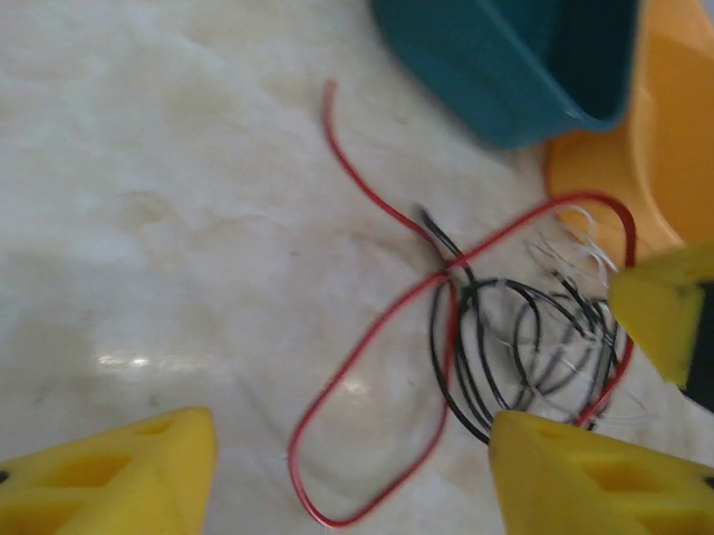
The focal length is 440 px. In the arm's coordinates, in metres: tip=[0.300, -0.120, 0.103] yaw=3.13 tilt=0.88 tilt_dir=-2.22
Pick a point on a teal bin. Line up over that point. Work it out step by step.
Teal bin: at (531, 71)
Spot straight below the gripper: (213, 401)
Offset right in the picture ≈ 0.114 m
Offset up in the picture ≈ 0.148 m
Picture right, in the arm's axes = (cos(yaw), sin(yaw)) = (cos(3.13), sin(3.13)) = (-1.000, 0.012)
Picture up, in the arm's axes = (-sin(yaw), cos(yaw)) = (-0.012, -1.000)
Move = offset right × picture right + offset up × picture up = 0.114 × (-1.000, 0.012) + 0.148 × (-0.012, -1.000) = (-0.116, -0.147) m
New position = tip + move = (0.300, -0.120) + (-0.116, -0.147) = (0.184, -0.267) m
Length of the move = √((-0.116)² + (-0.147)²) = 0.187 m
Already lined up (within 0.02 m)? 0.187 ≥ 0.02, so no
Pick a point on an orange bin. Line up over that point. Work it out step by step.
Orange bin: at (653, 162)
Spot straight below the gripper: (213, 401)
Offset right in the picture ≈ 0.389 m
Offset up in the picture ≈ 0.202 m
Picture right, in the arm's axes = (cos(yaw), sin(yaw)) = (cos(3.13), sin(3.13)) = (-1.000, 0.012)
Picture up, in the arm's axes = (-sin(yaw), cos(yaw)) = (-0.012, -1.000)
Move = offset right × picture right + offset up × picture up = 0.389 × (-1.000, 0.012) + 0.202 × (-0.012, -1.000) = (-0.391, -0.197) m
New position = tip + move = (0.300, -0.120) + (-0.391, -0.197) = (-0.091, -0.317) m
Length of the move = √((-0.391)² + (-0.197)²) = 0.438 m
Already lined up (within 0.02 m)? 0.438 ≥ 0.02, so no
